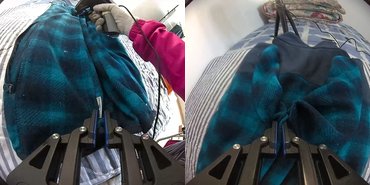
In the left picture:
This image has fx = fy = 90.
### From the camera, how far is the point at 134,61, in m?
Approximately 0.334 m

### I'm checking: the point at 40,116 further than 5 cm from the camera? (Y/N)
Y

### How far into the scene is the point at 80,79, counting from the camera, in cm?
Approximately 14.3 cm

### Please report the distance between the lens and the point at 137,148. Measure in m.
Approximately 0.064 m

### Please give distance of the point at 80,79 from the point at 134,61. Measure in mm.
Approximately 302 mm

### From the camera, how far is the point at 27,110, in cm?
Approximately 8.8 cm

